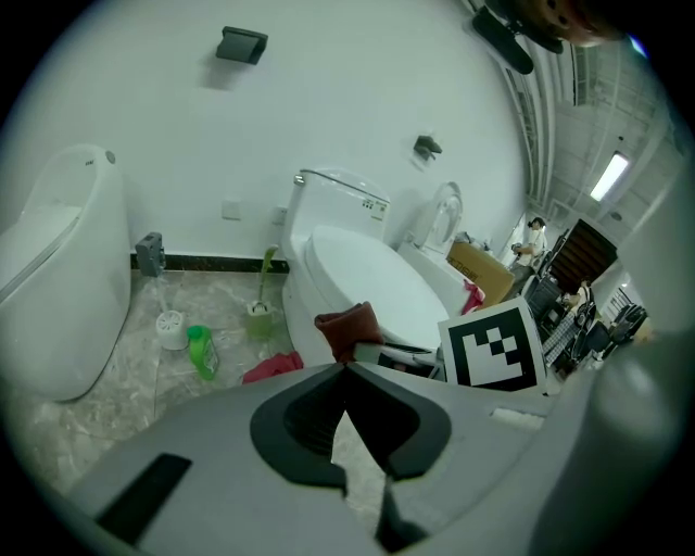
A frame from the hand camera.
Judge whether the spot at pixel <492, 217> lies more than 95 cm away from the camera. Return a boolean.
true
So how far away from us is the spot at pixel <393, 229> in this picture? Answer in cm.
Approximately 121.1 cm.
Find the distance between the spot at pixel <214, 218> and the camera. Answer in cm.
The depth is 63.6 cm.
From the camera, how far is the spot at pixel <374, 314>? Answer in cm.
20.3 cm, roughly.
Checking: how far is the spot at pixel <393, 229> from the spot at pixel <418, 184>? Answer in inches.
That's roughly 15.3 in.
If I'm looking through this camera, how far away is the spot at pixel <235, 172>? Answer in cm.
The depth is 56.8 cm.
